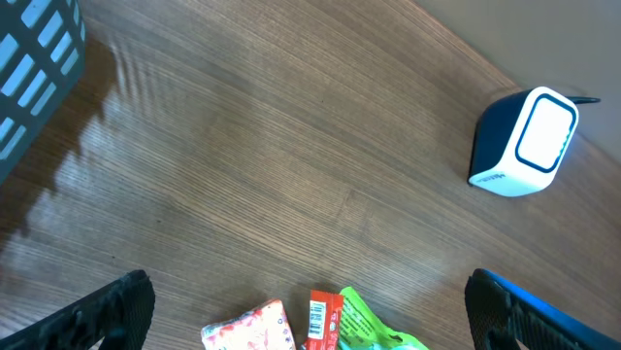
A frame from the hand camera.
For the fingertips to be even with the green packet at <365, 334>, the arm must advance 14.6 cm.
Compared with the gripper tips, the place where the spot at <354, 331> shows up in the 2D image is lower.
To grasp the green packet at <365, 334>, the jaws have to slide right.
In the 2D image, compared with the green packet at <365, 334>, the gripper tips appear higher.
